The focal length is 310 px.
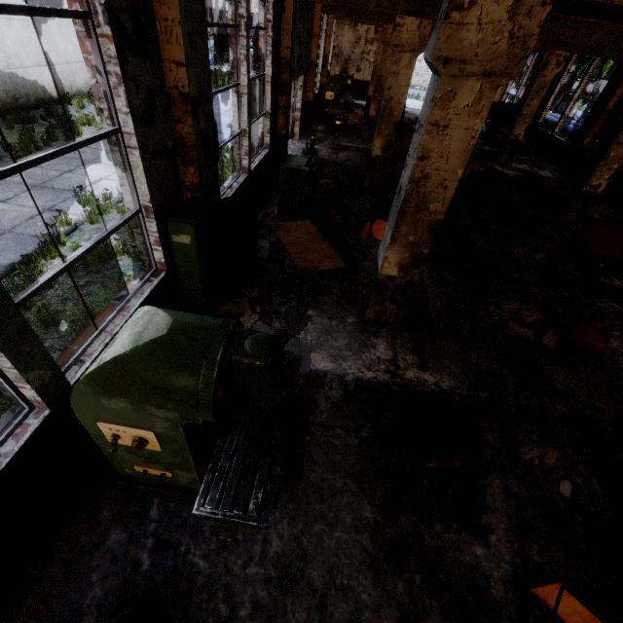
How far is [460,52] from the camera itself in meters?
2.79

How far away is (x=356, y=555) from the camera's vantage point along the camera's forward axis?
112 inches

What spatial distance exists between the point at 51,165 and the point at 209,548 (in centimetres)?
1034

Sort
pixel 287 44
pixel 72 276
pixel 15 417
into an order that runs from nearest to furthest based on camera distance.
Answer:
pixel 15 417
pixel 72 276
pixel 287 44

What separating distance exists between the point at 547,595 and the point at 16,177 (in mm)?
12085

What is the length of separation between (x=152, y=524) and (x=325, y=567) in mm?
1613

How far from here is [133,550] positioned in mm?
2691

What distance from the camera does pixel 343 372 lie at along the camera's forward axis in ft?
14.3

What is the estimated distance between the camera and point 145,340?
6.15 feet

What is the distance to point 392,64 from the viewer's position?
7.54 meters

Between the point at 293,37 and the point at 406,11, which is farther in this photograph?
the point at 293,37

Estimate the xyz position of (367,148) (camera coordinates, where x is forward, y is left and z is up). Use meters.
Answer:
(13.26, -2.38, 6.94)

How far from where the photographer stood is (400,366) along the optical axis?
4.57 m

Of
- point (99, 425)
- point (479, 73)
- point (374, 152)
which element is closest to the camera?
point (99, 425)

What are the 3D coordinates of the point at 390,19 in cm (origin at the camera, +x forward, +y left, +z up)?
(1142, -291, 1069)

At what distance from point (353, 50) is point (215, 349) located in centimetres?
2633

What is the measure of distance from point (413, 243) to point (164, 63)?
336cm

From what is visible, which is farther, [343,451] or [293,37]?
[293,37]

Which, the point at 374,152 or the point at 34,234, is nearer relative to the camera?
the point at 34,234

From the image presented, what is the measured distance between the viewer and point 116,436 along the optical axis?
226 centimetres

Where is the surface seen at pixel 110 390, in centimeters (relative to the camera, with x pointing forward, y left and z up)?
(189, 122, -48)

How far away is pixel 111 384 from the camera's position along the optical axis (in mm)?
1863

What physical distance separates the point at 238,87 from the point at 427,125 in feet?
13.7
